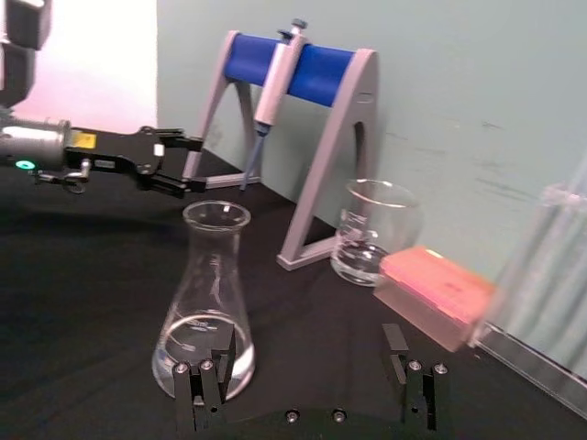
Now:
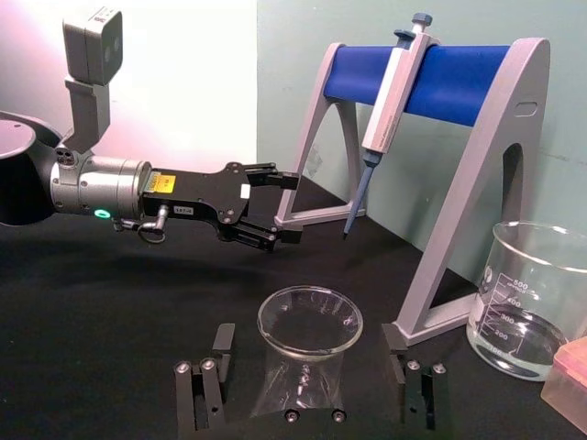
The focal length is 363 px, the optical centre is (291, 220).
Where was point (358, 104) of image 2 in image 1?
[252, 86]
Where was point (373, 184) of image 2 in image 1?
[266, 155]
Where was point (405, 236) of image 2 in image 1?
[291, 198]
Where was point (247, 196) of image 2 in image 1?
[160, 154]
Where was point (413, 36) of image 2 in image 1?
[292, 35]
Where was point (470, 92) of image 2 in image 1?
[332, 82]
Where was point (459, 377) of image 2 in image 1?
[323, 287]
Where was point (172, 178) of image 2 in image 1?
[93, 136]
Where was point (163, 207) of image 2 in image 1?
[86, 160]
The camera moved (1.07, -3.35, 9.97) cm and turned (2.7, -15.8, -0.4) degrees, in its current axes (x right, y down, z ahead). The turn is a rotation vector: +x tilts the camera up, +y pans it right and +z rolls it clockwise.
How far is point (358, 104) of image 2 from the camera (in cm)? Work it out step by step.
Same point in image 1: (252, 86)
Lens distortion: small
Corrected for the turn = (252, 86) rotated by (-2.7, 15.8, 0.4) degrees = (354, 104)
Shift in x = 354 - 358 = -4 px, too small to triangulate
Depth by eye: about 61.0 cm
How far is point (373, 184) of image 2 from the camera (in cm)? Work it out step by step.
Same point in image 1: (266, 155)
Lens distortion: small
Corrected for the turn = (266, 155) rotated by (-2.7, 15.8, 0.4) degrees = (367, 172)
Shift in y = 172 - 184 = -12 px
Pixels from centre = 172 - 220 = -48 px
Depth = (focal length * move down - pixels from centre * move ahead) / shift = (363 * (-3.35) - (-48) * 9.97) / (-12) = (-1216.05 - (-478.56)) / (-12) = -737.49 / (-12) = 61.5 cm
